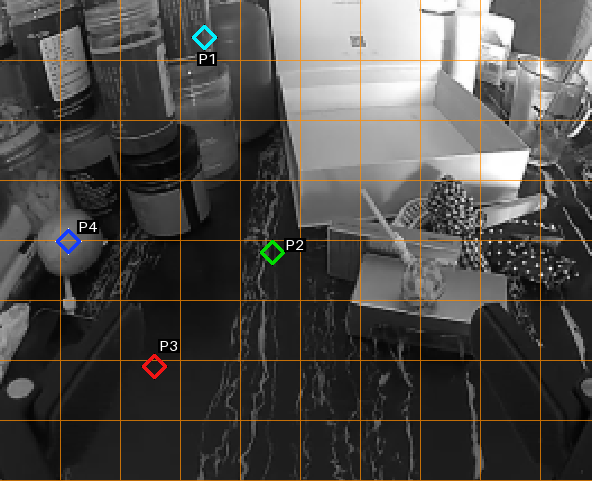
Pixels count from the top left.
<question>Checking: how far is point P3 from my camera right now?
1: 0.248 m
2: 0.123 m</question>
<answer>1: 0.248 m</answer>
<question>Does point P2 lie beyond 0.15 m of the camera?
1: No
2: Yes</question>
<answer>2: Yes</answer>
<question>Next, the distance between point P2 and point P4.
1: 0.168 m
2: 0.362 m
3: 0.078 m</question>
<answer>1: 0.168 m</answer>
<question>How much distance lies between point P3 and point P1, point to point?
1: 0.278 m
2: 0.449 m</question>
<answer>1: 0.278 m</answer>
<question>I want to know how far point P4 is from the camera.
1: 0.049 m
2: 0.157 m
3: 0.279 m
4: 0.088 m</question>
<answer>3: 0.279 m</answer>
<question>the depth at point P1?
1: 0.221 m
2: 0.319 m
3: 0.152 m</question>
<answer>2: 0.319 m</answer>
